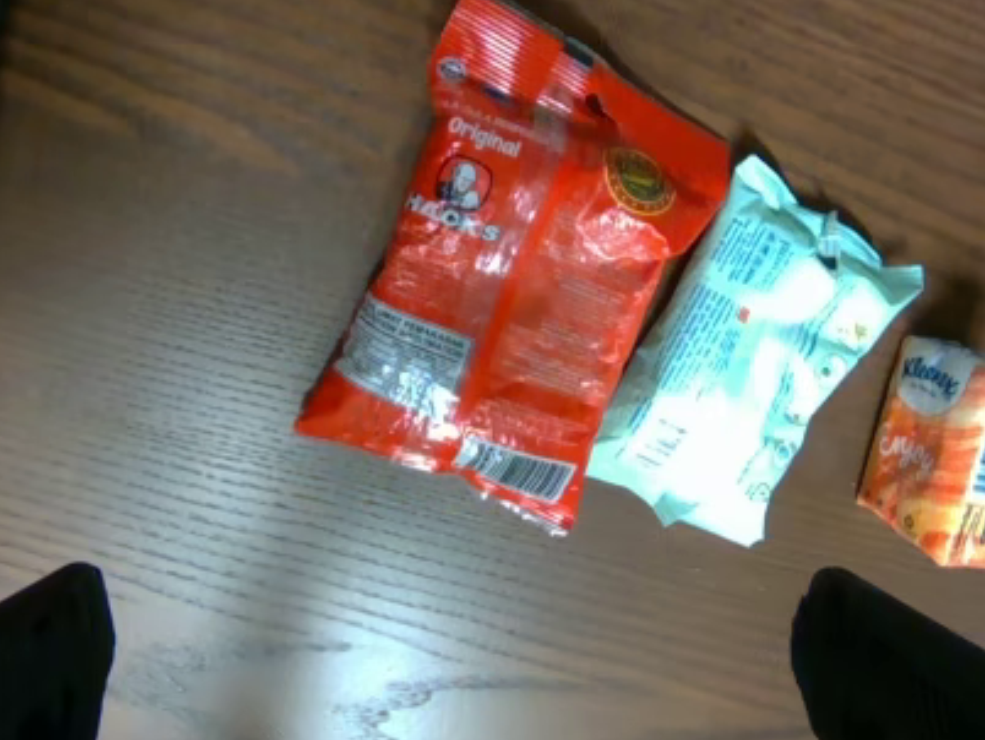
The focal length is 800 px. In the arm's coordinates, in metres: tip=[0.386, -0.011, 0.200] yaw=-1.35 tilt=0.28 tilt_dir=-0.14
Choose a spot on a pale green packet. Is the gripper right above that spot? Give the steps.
Pale green packet: at (787, 305)
Where the gripper would land: (389, 327)
Offset right in the image ≈ 0.142 m
Offset up in the image ≈ 0.007 m
Image right, in the arm's axes = (cos(yaw), sin(yaw)) = (cos(-1.35), sin(-1.35)) = (0.219, -0.976)
Image up, in the arm's axes = (-sin(yaw), cos(yaw)) = (0.976, 0.219)
Move = offset right * image right + offset up * image up = 0.142 * (0.219, -0.976) + 0.007 * (0.976, 0.219) = (0.038, -0.137) m
Goal = tip + move = (0.386, -0.011) + (0.038, -0.137) = (0.424, -0.148) m
Distance to move = sqrt(0.038^2 + (-0.137)^2) = 0.142 m
Lined up (within 0.02 m)? 0.142 >= 0.02, so no
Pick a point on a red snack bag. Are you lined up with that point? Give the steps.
Red snack bag: at (569, 185)
Where the gripper would land: (389, 327)
Offset right in the image ≈ 0.059 m
Offset up in the image ≈ 0.047 m
Image right, in the arm's axes = (cos(yaw), sin(yaw)) = (cos(-1.35), sin(-1.35)) = (0.219, -0.976)
Image up, in the arm's axes = (-sin(yaw), cos(yaw)) = (0.976, 0.219)
Move = offset right * image right + offset up * image up = 0.059 * (0.219, -0.976) + 0.047 * (0.976, 0.219) = (0.059, -0.047) m
Goal = tip + move = (0.386, -0.011) + (0.059, -0.047) = (0.445, -0.058) m
Distance to move = sqrt(0.059^2 + (-0.047)^2) = 0.075 m
Lined up (within 0.02 m)? 0.075 >= 0.02, so no
